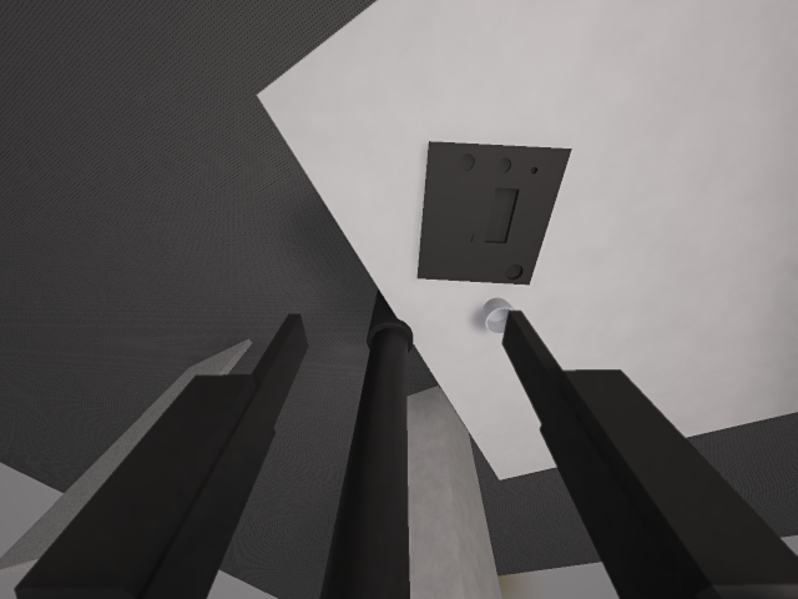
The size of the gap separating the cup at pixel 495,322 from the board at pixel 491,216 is 3 cm.
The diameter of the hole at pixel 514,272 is 3 cm.
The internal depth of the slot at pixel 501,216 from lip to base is 1 cm.
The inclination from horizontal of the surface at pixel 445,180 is 0°.
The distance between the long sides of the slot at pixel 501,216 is 3 cm.
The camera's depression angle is 60°.
